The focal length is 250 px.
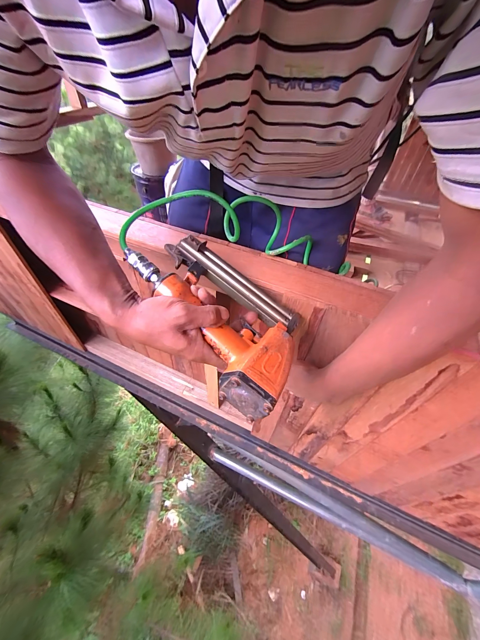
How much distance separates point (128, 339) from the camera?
3.169 ft

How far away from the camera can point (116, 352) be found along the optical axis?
0.990 metres

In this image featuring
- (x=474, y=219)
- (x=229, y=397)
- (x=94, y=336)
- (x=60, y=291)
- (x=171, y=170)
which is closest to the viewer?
(x=474, y=219)

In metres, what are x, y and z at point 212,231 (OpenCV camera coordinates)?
(-0.057, -0.183, 0.529)

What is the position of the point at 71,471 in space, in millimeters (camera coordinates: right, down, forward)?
(-1328, 1191, 2002)

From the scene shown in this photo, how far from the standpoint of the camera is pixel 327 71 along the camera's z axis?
16.7cm

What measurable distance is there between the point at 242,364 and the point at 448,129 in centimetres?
24.0

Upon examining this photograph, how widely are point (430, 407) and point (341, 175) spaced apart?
399 mm

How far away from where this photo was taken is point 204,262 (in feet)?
1.213

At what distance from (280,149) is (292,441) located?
722 mm

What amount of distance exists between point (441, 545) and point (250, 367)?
103.4cm

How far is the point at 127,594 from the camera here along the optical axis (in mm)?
1858

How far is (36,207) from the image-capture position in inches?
10.89

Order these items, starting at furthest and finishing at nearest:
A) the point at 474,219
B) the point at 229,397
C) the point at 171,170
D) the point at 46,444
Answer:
the point at 46,444 > the point at 171,170 > the point at 229,397 > the point at 474,219

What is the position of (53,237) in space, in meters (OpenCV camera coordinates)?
(-0.204, -0.090, 0.278)

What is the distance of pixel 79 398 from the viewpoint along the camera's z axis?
1.912 metres

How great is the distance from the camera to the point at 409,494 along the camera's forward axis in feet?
2.127

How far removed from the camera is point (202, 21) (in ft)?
0.469

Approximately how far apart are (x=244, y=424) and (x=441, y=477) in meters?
0.514

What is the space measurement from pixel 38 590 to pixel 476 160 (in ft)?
5.829

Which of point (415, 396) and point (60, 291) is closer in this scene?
point (415, 396)

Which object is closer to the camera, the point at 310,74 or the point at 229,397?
the point at 310,74

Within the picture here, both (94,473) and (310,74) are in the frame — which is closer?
(310,74)
